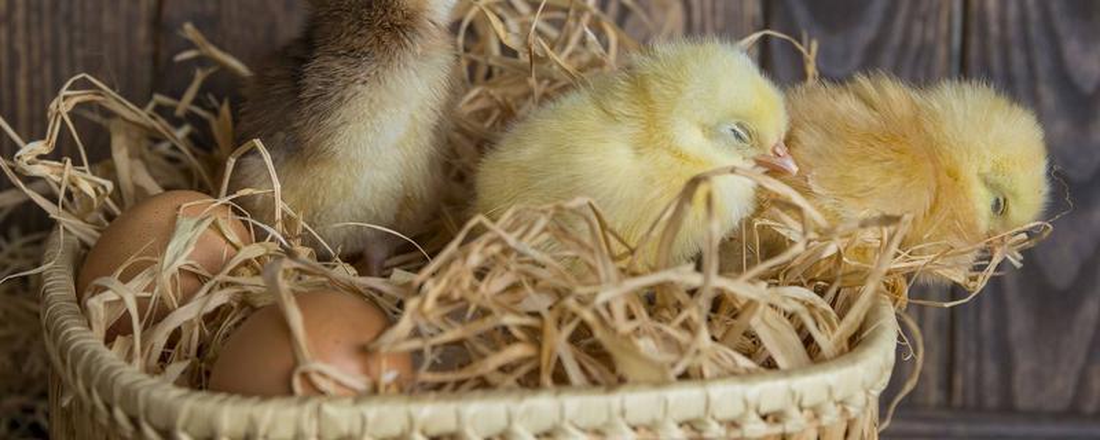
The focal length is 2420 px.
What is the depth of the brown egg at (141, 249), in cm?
68.7
